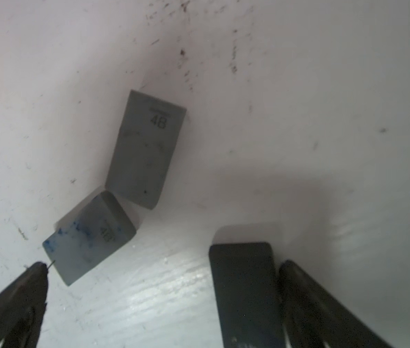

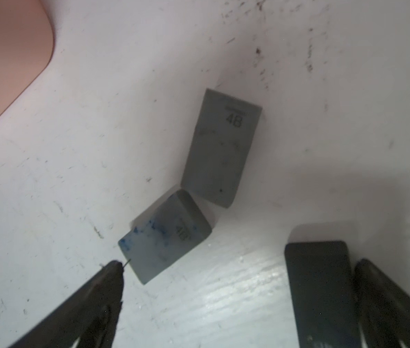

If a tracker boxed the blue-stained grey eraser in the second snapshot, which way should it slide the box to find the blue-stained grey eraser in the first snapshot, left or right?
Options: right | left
left
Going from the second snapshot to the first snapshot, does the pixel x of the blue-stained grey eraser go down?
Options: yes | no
yes
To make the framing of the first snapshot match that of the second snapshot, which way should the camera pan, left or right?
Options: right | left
left
